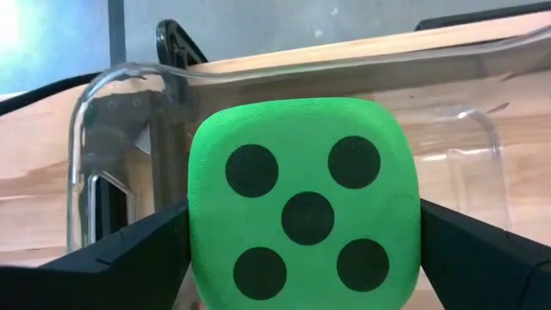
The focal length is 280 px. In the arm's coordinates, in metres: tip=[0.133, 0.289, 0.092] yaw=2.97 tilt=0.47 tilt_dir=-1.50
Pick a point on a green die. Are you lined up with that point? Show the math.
Green die: at (305, 212)
Where the gripper would land: (303, 206)
Error right in the image: about 0.001 m
Error up in the image: about -0.001 m
Image right, in the arm's axes = (cos(yaw), sin(yaw)) = (cos(2.97), sin(2.97)) = (-0.985, 0.171)
Image up, in the arm's axes = (-sin(yaw), cos(yaw)) = (-0.171, -0.985)
Move = error right * image right + error up * image up = 0.001 * (-0.985, 0.171) + (-0.001) * (-0.171, -0.985) = (-0.001, 0.001) m
New position = tip + move = (0.133, 0.289) + (-0.001, 0.001) = (0.132, 0.290) m
Length of the move = sqrt((-0.001)^2 + 0.001^2) = 0.001 m
Lined up (within 0.02 m)? 0.001 < 0.02, so yes
